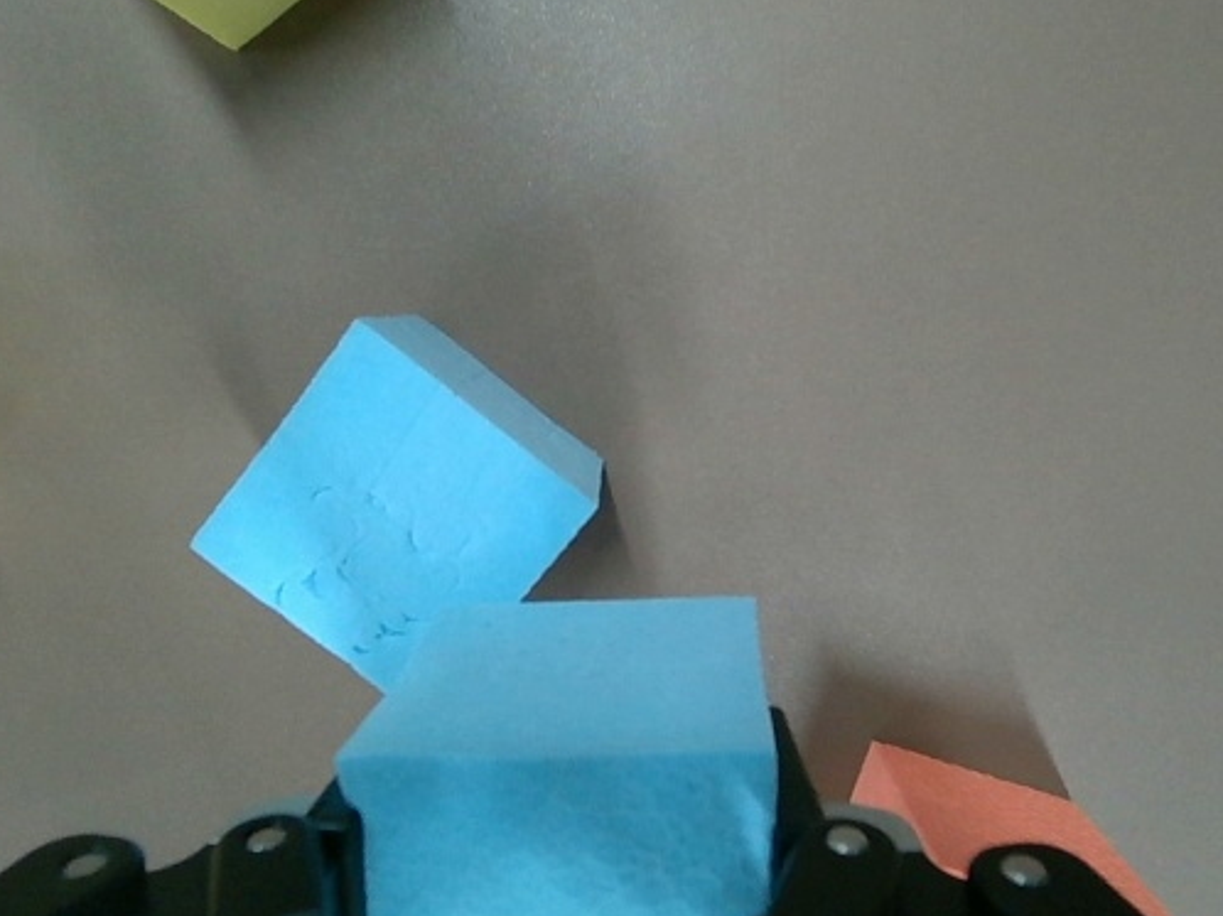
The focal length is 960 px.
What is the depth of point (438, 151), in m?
0.24
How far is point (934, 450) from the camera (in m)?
0.25
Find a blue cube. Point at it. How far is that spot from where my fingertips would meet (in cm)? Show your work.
Where the fingertips would meet: at (584, 787), depth ≈ 16.4 cm
Blue cube: at (563, 811), depth ≈ 11.9 cm
Ahead = object depth - fingertip depth = 11.9 - 16.4 = -4.5 cm
Right of the fingertips ≈ 0.0 cm
Down from the fingertips ≈ -1.4 cm
Distance = √(ahead² + right² + down²) = √((-4.5)² + 0.0² + (-1.4)²) = 4.7 cm
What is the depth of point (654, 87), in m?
0.24
